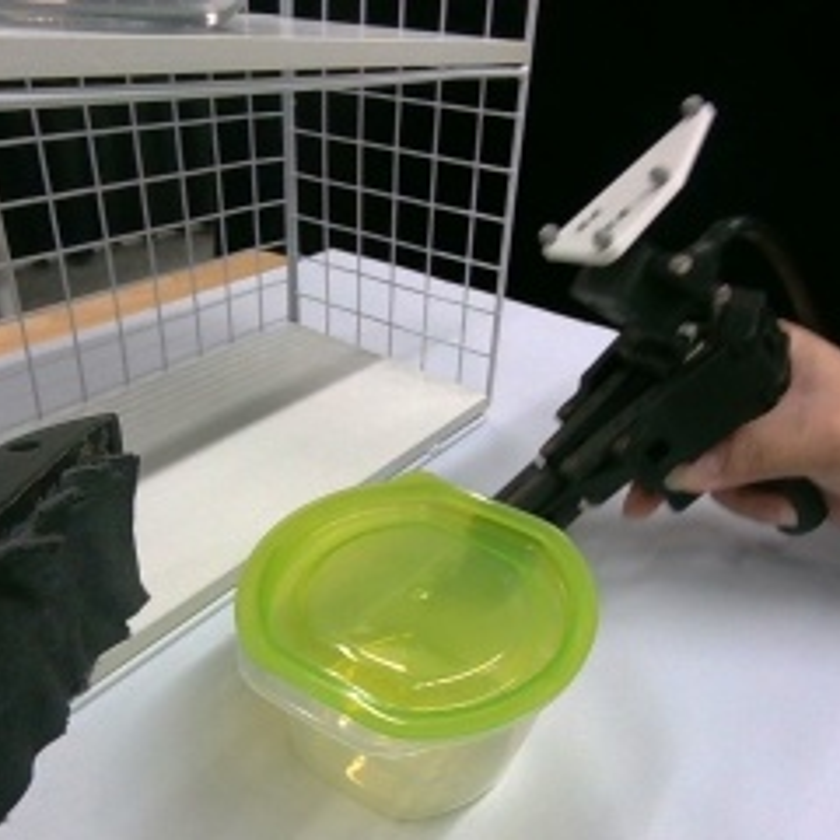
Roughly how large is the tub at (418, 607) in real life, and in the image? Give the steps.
Physical size ≈ 10.0 cm
Edge pixels: (305, 755), (498, 506)
Size in pixels = √((498 − 305)² + (755 − 506)²) = 315 px
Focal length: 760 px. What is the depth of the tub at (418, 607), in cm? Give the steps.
Depth = focal length × physical size / size in pixels = 760 × 10.0 / 315 = 24.1 cm
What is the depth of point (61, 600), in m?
0.07
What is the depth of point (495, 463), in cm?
40.1
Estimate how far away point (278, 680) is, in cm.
19.4
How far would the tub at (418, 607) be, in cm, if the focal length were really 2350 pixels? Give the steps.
Depth = focal length × physical size / size in pixels = 2350 × 10.0 / 315 = 74.6 cm
